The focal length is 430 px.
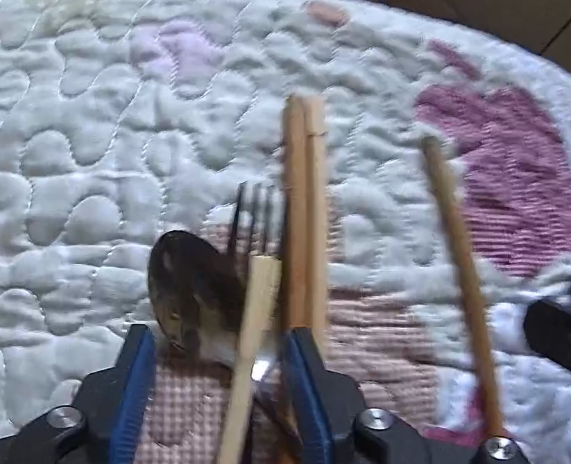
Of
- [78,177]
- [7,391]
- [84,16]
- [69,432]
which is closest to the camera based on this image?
[69,432]

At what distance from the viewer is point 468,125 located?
208mm

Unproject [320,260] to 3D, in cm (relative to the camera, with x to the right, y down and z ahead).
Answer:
(1.2, 1.0, 15.1)

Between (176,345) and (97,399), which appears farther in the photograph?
(176,345)

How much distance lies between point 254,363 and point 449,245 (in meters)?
0.10

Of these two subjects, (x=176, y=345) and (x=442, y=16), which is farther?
(x=442, y=16)

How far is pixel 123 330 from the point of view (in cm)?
12.5

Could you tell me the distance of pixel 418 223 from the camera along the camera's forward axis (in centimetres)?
17.5

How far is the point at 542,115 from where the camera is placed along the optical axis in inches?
9.31

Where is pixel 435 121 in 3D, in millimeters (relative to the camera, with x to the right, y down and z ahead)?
(76, -54, 201)

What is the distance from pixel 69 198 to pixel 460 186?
167 millimetres

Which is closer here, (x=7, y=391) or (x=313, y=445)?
(x=313, y=445)

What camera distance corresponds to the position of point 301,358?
107 millimetres

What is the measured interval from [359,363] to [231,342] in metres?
0.05

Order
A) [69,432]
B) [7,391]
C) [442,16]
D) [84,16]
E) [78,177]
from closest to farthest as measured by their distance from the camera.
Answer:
[69,432]
[7,391]
[78,177]
[84,16]
[442,16]

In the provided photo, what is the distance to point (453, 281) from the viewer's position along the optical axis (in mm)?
170

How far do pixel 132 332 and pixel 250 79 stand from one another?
0.388 feet

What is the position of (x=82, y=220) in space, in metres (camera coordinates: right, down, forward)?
(-0.069, -0.004, 0.134)

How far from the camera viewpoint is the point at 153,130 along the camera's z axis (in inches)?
6.08

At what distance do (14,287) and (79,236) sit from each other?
0.03 metres

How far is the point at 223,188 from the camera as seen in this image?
0.503 feet

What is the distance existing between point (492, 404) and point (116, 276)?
0.15 metres

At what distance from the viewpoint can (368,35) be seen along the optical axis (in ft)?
0.67
